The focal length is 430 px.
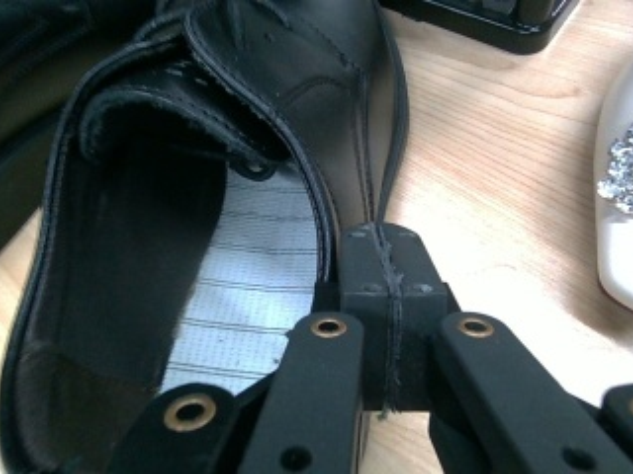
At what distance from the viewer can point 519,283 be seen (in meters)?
0.165

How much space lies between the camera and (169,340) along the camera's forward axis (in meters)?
0.182

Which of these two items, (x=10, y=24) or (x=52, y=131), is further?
(x=52, y=131)

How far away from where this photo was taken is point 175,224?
18.8 cm

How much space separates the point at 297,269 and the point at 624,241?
121 mm

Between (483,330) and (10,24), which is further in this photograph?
(10,24)

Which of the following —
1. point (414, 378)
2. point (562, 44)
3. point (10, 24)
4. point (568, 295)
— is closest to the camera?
point (414, 378)

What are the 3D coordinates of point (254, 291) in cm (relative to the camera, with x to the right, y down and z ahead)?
(-2.6, 2.3, 18.7)

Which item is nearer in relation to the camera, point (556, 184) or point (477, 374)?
point (477, 374)

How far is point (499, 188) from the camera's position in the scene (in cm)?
18.3

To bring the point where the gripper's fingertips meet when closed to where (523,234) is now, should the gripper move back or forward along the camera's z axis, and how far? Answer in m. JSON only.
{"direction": "forward", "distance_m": 0.061}

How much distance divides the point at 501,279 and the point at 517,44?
0.403ft

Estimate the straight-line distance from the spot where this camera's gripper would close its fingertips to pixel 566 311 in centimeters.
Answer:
9.4

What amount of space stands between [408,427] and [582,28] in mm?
211

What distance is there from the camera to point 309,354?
2.57 inches

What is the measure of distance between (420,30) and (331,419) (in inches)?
9.16

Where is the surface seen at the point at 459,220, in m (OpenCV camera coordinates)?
(0.062, -0.007, 0.181)

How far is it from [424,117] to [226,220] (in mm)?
107

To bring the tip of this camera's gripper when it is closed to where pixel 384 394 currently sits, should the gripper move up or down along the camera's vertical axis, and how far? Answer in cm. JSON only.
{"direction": "down", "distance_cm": 2.3}

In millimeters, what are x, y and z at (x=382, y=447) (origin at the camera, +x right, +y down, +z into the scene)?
(24, 75, 152)

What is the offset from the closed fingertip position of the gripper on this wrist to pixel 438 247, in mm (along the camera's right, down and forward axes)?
(36, -2, 67)

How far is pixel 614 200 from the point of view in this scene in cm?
13.8

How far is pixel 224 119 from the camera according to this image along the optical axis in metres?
0.114

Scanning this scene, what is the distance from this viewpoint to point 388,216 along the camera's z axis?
0.190 metres

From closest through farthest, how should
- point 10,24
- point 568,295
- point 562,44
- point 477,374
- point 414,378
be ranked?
point 477,374
point 414,378
point 568,295
point 10,24
point 562,44

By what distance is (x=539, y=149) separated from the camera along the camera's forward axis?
0.615 feet

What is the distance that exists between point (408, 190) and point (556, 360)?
0.297 feet
